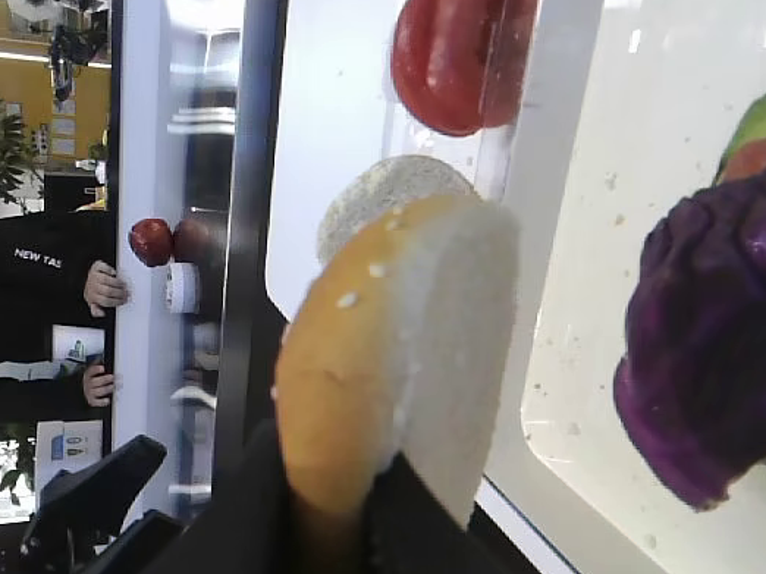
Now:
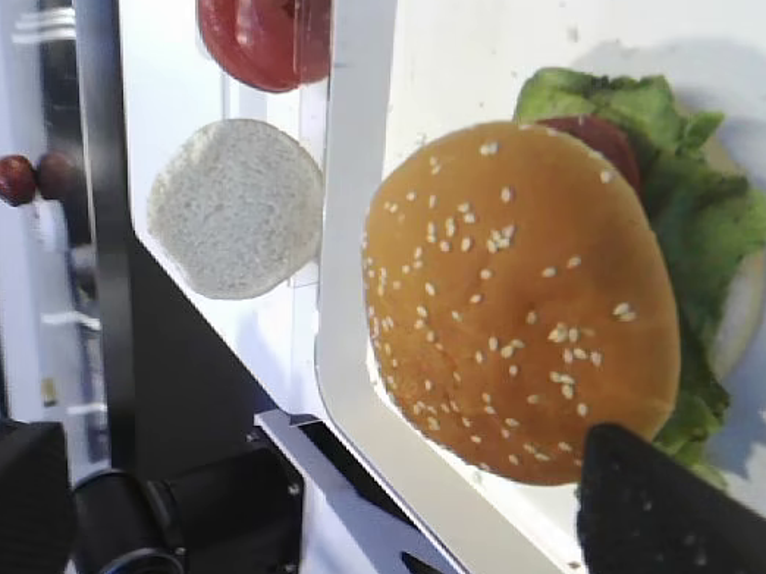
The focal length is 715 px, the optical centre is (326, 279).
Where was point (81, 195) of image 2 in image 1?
[218, 258]
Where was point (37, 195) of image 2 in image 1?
[172, 258]
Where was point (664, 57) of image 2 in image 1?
out of view
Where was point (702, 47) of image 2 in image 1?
out of view
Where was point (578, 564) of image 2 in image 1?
out of view
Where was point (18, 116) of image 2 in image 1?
[164, 190]
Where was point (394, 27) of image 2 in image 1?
[587, 72]
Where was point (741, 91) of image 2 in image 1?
out of view
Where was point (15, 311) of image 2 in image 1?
[131, 372]
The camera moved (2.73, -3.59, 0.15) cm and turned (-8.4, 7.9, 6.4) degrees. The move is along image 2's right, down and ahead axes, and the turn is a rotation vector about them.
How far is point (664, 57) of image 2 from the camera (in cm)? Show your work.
Match in image 1: out of view, so can't triangulate
Depth by eye ≈ 18.8 cm
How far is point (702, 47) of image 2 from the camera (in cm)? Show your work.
Match in image 1: out of view, so can't triangulate
Depth by eye ≈ 17.8 cm
